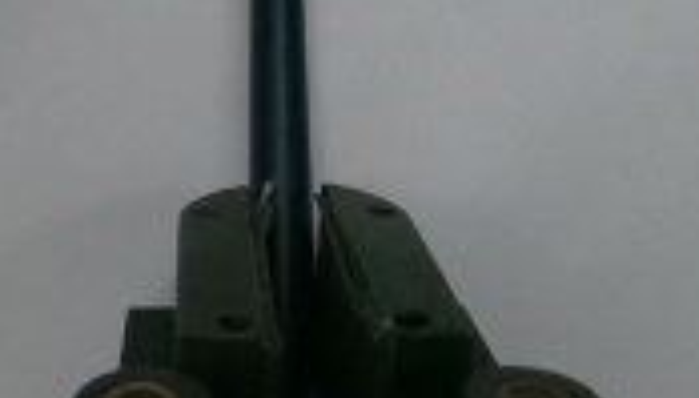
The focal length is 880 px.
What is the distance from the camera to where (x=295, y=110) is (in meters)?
0.107

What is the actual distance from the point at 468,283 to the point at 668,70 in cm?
3.9

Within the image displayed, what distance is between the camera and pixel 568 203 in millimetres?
119

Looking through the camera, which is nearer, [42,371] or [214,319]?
[214,319]

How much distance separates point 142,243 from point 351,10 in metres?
0.042

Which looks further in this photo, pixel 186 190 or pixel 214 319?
pixel 186 190

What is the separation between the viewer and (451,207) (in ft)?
0.381

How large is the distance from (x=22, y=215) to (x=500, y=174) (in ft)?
0.203

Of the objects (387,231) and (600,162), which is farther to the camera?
(600,162)

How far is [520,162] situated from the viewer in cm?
11.8

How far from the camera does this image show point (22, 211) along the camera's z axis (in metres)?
0.107

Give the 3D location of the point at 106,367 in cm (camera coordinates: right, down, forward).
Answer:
(-3.0, 2.1, 10.6)

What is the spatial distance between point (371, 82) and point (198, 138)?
2.4cm

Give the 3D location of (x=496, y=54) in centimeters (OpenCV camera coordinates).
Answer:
(1.9, -1.9, 12.0)

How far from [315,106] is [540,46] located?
32 millimetres

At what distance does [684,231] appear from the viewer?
4.74 inches

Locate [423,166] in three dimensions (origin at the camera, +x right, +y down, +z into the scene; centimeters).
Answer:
(0.9, -0.4, 11.6)

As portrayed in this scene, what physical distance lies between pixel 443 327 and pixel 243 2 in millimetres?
61

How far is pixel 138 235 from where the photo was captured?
4.29 inches

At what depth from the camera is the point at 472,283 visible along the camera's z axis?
0.377 ft

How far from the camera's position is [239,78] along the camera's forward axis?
0.114 meters
